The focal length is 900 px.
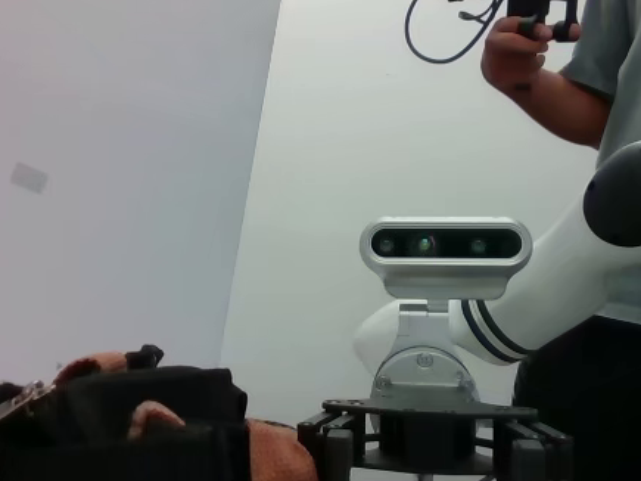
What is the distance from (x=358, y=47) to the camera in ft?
8.392

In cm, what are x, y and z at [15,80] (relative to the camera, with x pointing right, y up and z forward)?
(-27.0, 14.2, 79.6)

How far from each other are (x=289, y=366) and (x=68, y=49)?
5.824 feet

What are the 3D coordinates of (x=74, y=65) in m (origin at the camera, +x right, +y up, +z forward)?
(-0.220, 0.157, 0.806)

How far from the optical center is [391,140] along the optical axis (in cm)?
255.5

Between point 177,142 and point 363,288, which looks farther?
point 363,288

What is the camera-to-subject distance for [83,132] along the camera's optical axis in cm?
80.9

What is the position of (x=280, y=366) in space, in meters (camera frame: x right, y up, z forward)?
(-0.111, -0.352, 2.493)

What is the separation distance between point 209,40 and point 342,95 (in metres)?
1.740

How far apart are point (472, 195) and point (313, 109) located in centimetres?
51.2

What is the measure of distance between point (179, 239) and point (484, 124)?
1.868 metres

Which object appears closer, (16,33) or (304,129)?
(16,33)

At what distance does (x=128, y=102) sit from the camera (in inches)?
32.15

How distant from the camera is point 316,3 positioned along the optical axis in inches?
100.53

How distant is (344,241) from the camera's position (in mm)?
2531

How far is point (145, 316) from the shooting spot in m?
0.829

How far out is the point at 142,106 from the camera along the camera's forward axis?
0.819 metres

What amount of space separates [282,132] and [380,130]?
281 millimetres

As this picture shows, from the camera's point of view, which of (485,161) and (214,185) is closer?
(214,185)

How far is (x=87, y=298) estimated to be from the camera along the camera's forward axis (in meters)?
0.817

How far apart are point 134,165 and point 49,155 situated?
7.5 cm
